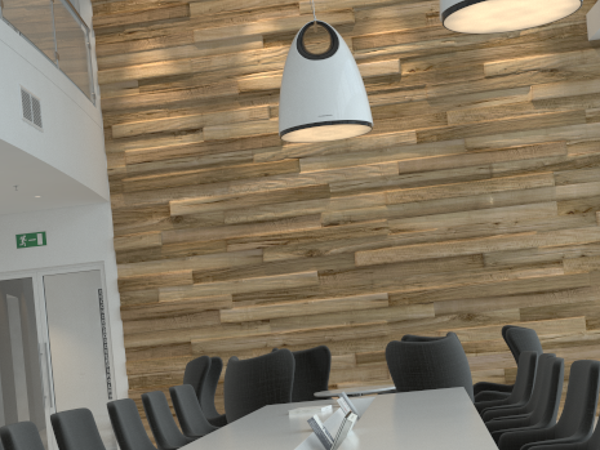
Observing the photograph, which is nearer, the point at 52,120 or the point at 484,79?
the point at 52,120

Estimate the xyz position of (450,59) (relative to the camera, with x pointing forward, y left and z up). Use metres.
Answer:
(13.47, -1.76, 1.91)

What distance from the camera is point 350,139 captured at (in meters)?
13.5

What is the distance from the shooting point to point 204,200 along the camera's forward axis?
1373 centimetres

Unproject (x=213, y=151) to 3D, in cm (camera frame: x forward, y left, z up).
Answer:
(1376, 103, 87)

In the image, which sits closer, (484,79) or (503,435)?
(503,435)

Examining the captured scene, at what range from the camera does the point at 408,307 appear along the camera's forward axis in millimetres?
13296

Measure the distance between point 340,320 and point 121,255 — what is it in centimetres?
276

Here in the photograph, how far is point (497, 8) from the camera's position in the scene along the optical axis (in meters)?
7.01

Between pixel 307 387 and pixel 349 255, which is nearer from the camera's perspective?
pixel 307 387

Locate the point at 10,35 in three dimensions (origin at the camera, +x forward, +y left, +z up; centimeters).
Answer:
(1017, 252, 164)

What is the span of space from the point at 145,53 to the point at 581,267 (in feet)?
18.9

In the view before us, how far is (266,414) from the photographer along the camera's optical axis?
7568 mm

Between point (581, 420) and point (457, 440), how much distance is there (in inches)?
40.3

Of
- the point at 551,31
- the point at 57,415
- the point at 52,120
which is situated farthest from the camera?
the point at 551,31

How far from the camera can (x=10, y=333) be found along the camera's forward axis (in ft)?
46.4

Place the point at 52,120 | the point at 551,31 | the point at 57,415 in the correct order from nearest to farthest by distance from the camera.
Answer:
the point at 57,415
the point at 52,120
the point at 551,31

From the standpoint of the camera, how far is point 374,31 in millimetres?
13638

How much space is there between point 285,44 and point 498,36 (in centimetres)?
250

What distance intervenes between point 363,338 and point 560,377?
7.23 m

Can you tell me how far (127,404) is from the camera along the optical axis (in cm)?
671

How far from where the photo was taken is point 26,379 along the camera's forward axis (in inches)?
553

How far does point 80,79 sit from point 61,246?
212 cm
